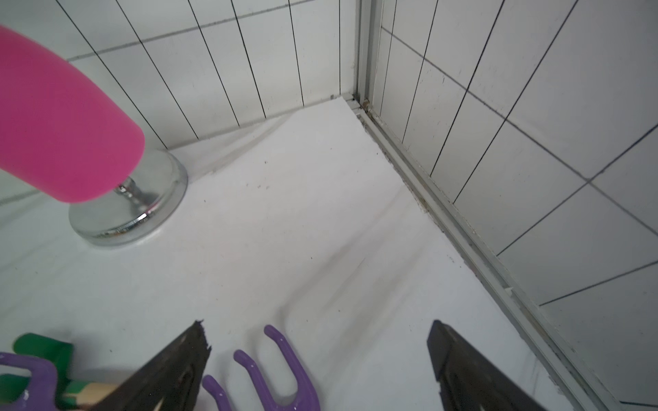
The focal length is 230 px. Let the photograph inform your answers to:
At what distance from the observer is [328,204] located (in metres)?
0.297

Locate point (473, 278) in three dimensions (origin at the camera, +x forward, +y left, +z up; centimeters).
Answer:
(23.2, -15.3, -6.8)

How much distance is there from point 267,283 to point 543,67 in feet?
1.074

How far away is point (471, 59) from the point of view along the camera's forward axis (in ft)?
0.893

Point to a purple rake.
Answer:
(304, 397)

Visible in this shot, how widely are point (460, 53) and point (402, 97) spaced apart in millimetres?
119

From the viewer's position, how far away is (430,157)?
1.202ft

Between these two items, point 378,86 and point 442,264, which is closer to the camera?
point 442,264

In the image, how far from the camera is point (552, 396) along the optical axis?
181 millimetres

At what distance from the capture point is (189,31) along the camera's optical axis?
320 mm

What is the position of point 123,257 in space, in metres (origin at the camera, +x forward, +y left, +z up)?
(0.280, 0.242, -0.059)

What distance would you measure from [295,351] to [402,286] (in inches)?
4.64

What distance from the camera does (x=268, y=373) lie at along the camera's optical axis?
0.202 m

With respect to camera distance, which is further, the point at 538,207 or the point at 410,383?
the point at 538,207

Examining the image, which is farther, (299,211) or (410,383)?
(299,211)

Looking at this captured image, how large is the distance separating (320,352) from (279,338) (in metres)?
0.040

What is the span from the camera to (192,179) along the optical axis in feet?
1.124

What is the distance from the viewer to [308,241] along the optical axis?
0.884ft
